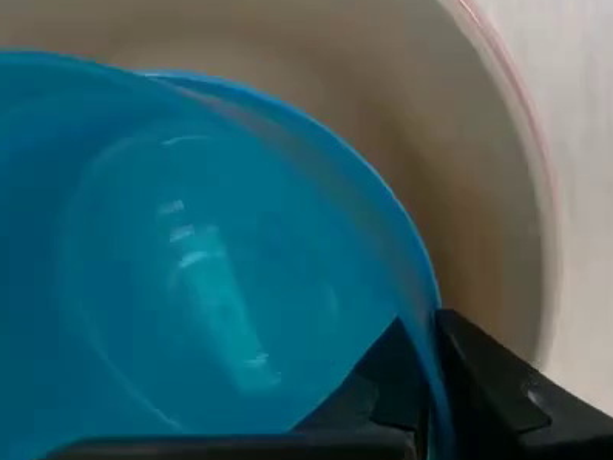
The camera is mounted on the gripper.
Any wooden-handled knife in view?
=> no
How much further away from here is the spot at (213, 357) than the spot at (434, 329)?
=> 5.5 centimetres
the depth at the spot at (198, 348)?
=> 14.8 centimetres
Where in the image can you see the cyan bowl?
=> (150, 275)
